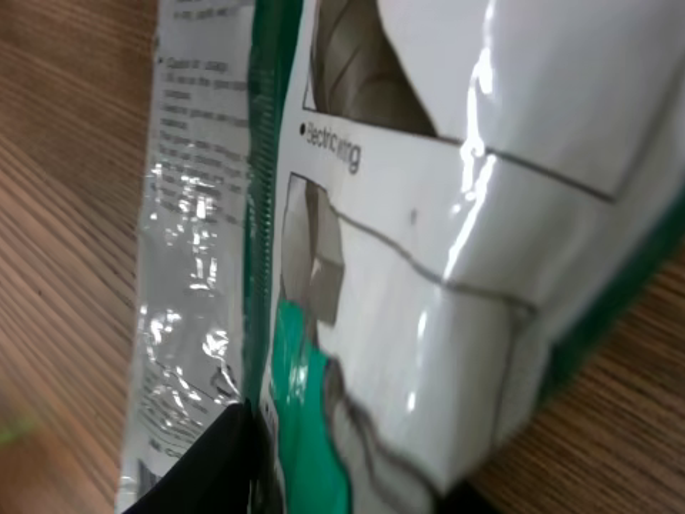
Q1. i need the depth for the surface at (608,441)
(Unit: inches)
A1. about 3.5 inches

Q2. Report the point-to-point distance between the surface at (521,441) and the surface at (62,196). (Unit: inches)
A2. about 6.6 inches

Q3. Depth to the surface at (19,397), please. (Unit: inches)
A3. about 8.4 inches

